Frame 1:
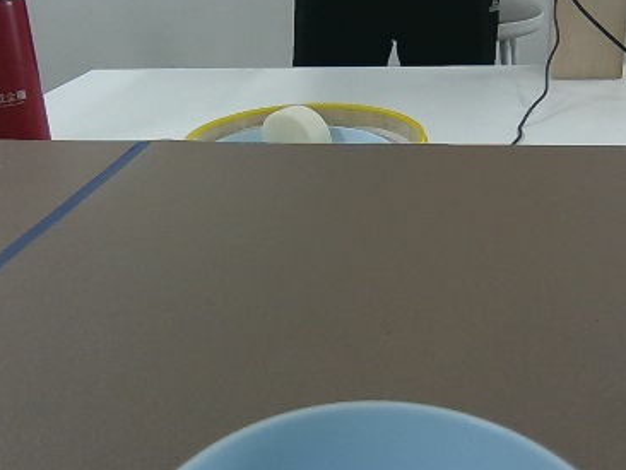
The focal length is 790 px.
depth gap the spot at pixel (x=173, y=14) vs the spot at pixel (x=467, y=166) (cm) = 198
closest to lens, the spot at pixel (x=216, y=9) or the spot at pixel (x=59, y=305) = spot at pixel (x=59, y=305)
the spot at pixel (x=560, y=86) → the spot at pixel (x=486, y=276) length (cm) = 78
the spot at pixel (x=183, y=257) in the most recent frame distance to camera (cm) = 41
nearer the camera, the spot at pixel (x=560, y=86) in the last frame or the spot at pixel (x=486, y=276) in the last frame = spot at pixel (x=486, y=276) in the last frame
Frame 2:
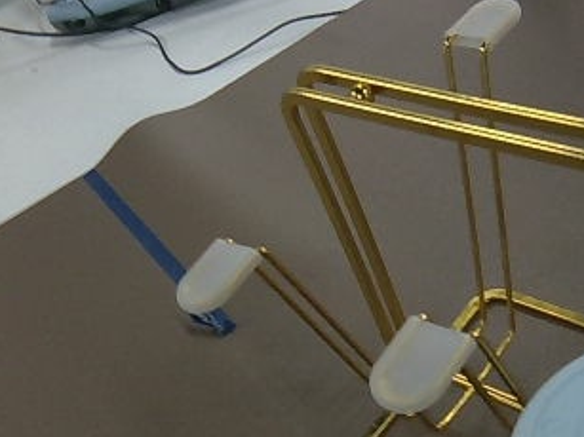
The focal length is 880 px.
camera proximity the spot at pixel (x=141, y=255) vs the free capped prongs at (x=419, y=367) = free capped prongs at (x=419, y=367)
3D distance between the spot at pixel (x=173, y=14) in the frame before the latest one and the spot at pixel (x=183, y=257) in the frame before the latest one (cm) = 222
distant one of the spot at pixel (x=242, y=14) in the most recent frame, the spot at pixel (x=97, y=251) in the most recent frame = spot at pixel (x=242, y=14) in the most recent frame
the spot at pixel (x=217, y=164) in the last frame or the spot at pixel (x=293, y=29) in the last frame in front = spot at pixel (x=217, y=164) in the last frame
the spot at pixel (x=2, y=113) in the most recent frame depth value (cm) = 90
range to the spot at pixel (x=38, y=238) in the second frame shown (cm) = 54
